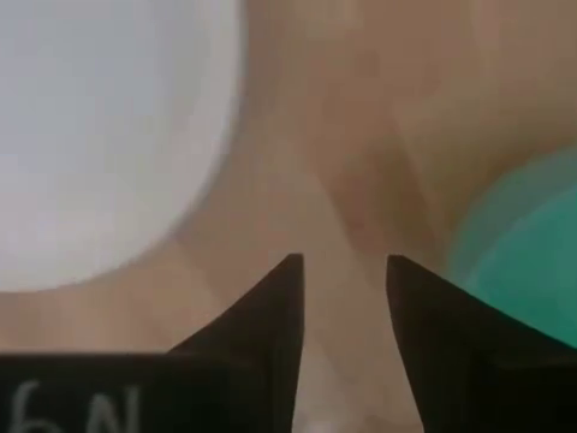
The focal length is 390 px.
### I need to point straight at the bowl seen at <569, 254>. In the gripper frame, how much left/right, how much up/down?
right by 14.7 centimeters; down by 4.5 centimeters

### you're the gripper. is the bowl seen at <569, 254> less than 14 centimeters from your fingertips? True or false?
false

